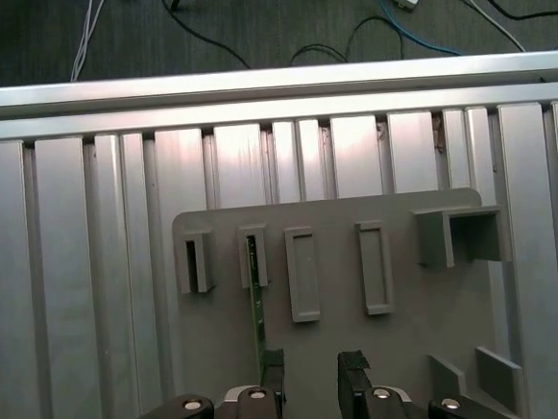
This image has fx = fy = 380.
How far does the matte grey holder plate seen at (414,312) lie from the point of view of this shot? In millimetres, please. 247 mm.
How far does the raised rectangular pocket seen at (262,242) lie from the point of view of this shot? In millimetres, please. 227 mm.
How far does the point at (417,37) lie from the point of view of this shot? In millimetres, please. 1143 mm.
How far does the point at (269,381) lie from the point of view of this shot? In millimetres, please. 122 mm.
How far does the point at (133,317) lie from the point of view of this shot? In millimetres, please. 251 mm.
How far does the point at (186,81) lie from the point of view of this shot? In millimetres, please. 261 mm.
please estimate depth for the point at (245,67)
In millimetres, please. 1128 mm.
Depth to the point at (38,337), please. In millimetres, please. 248 mm.
